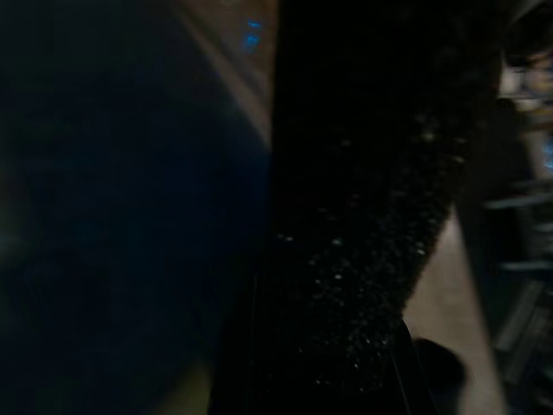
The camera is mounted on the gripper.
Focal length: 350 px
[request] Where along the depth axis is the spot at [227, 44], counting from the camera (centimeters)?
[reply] 16.5
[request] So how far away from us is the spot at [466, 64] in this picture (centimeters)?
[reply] 4.3
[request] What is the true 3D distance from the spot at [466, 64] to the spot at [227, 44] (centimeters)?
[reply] 14.3
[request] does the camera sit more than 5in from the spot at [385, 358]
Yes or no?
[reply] no
